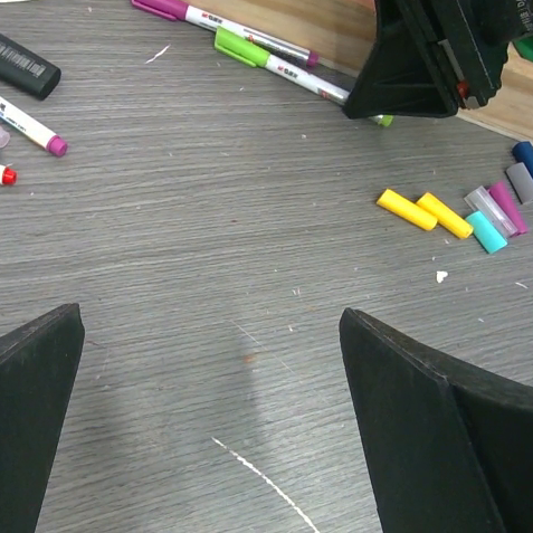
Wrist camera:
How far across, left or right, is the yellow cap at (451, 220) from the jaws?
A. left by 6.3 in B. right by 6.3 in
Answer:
B
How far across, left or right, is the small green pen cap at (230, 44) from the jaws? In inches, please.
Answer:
right by 0.4 in
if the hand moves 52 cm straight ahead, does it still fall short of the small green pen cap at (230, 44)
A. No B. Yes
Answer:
A
